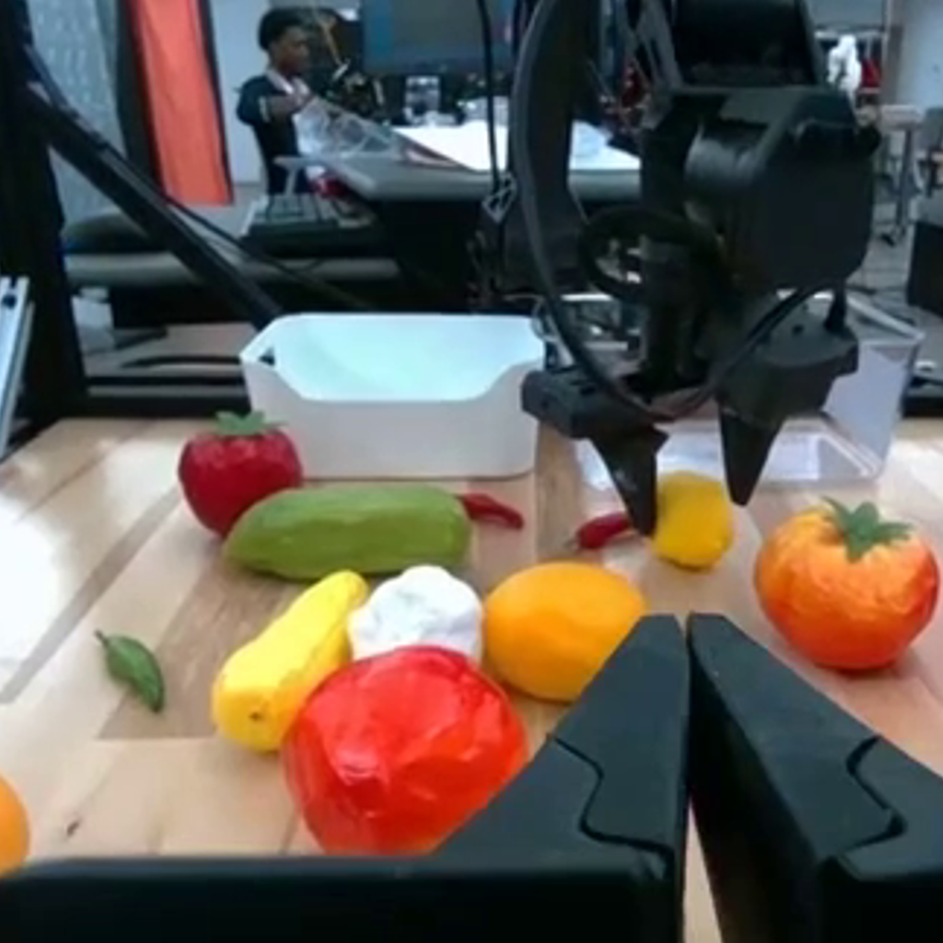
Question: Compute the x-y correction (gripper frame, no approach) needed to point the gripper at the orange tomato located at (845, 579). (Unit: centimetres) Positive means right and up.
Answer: [+9.5, -11.7]

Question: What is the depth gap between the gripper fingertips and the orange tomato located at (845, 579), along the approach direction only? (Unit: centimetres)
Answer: 26.9

